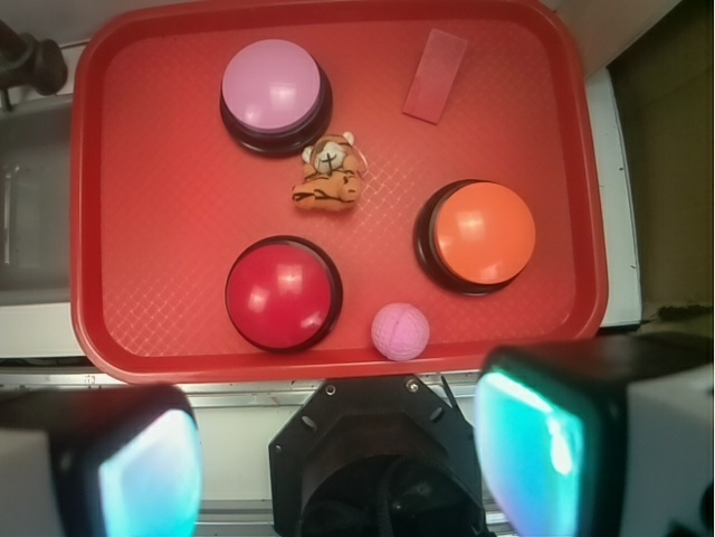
Input: What distance is the spot at pixel column 175, row 181 from the camera at (centimeters)? Format: JSON
Output: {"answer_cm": 27.8}
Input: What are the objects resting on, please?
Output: A red plastic tray
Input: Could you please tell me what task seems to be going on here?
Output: Picking up or handling small objects
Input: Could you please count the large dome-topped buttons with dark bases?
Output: There are three dome-topped buttons.
Input: Range to the tiger at column 332, row 178 (centimeters)? Format: JSON
Output: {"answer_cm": 25.2}
Input: Where along the depth axis is the orange button at column 479, row 233, counting from the camera (centimeters)? Format: JSON
Output: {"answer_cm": 24.3}
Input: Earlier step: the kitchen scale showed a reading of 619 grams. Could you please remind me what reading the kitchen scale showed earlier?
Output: 619 grams
